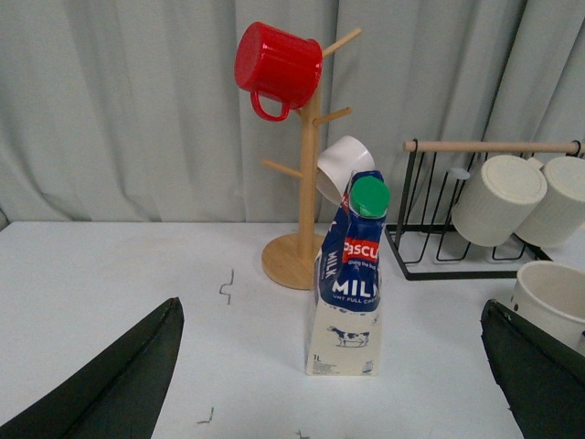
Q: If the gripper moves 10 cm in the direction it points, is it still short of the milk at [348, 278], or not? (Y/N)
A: Y
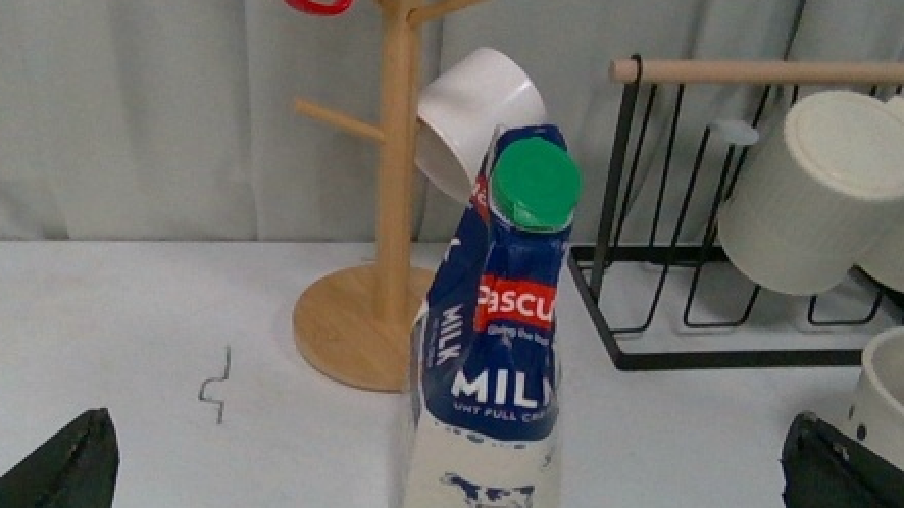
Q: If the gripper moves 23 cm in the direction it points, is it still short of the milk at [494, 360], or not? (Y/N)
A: N
